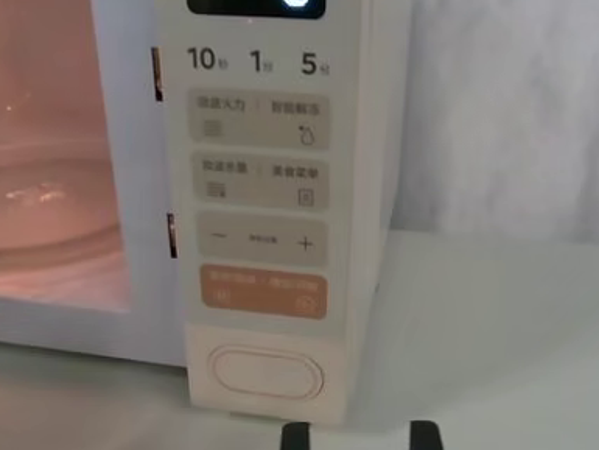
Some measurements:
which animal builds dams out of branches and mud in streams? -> beavers build dams out of branches and mud.
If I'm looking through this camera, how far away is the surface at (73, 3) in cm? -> 55.7 centimetres.
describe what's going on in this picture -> a white microwave sits on a pale surface with its control panel facing the camera and a warm glow behind its door window. a mottled gray wall is behind it, and the tips of a gripper show at the bottom.
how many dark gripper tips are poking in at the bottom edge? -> two
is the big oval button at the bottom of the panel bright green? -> no, it's whitish
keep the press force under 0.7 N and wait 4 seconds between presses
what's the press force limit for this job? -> the press force should stay under 0.7 N.
